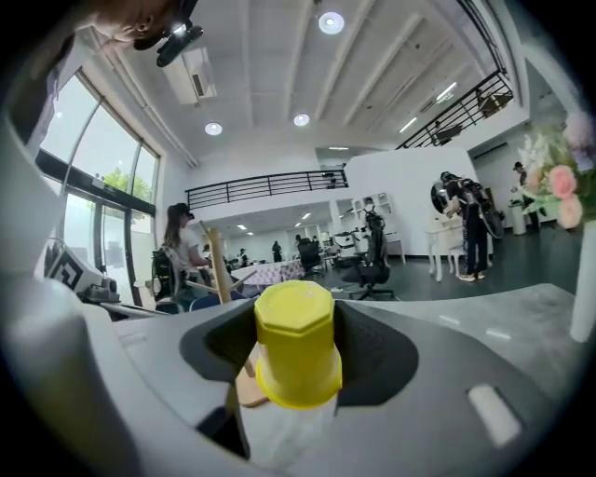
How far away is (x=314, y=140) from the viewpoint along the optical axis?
18.440 feet

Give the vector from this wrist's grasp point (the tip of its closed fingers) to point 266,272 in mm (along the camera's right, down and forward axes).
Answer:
(-469, 586, 1964)

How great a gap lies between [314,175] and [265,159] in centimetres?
200.7

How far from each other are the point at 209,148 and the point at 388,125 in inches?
344.73

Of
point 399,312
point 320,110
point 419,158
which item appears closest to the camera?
point 399,312

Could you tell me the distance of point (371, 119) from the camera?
5388 mm

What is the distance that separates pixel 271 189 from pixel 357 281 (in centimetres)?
426.5

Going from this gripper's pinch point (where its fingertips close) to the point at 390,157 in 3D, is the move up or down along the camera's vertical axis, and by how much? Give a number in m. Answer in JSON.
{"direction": "up", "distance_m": 2.081}

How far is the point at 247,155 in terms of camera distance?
490.7 centimetres

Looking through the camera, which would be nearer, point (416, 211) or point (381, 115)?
point (416, 211)

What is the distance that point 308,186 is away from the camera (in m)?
5.33

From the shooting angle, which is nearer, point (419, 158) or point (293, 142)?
point (419, 158)

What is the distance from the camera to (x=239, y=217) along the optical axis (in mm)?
4854

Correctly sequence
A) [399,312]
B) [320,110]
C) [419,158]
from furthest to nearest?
[320,110]
[419,158]
[399,312]

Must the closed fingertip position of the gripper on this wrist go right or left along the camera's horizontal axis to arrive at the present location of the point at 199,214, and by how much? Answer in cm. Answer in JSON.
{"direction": "left", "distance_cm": 337.3}

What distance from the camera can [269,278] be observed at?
2.05m

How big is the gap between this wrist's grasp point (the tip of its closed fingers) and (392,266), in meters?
3.79

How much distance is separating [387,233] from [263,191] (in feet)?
13.95

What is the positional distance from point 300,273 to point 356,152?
712.0 cm

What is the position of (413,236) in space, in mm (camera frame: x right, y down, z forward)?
(2949, 141, 3019)

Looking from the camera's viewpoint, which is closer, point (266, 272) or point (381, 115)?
point (266, 272)

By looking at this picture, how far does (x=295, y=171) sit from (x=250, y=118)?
2740 mm

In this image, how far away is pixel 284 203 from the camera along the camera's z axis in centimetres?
486.4

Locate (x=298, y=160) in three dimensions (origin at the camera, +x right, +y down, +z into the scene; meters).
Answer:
(0.021, -2.835, 5.355)

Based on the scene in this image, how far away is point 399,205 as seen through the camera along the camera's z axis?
10.797 feet

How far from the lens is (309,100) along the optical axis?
4485mm

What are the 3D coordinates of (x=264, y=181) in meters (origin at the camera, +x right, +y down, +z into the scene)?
(-1.241, -1.811, 4.914)
